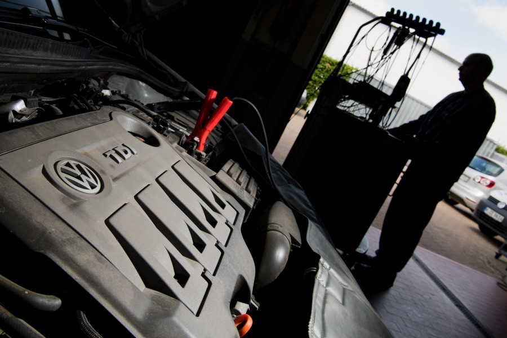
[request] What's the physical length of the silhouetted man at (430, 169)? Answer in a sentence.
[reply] I'd say 1.52 m.
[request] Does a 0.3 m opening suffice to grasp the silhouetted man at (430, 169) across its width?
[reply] Nope.
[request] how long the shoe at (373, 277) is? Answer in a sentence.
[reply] My estimate is 0.28 m.
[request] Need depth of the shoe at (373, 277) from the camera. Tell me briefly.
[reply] Roughly 2.30 m from the viewpoint.
